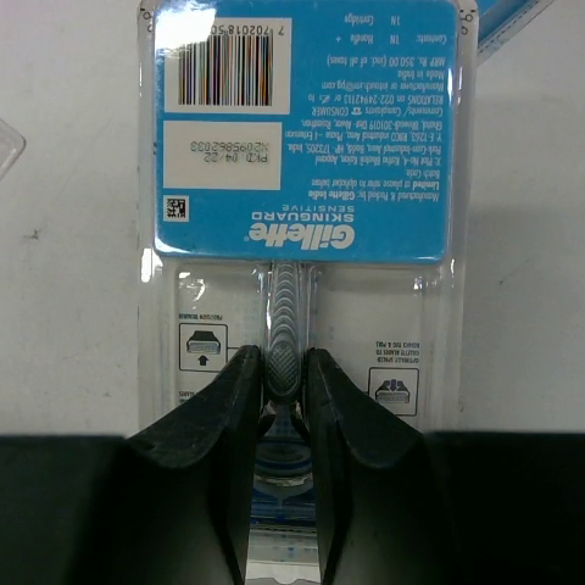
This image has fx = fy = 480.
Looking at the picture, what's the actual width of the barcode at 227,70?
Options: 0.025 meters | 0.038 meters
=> 0.025 meters
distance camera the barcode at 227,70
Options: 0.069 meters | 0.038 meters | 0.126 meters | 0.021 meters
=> 0.126 meters
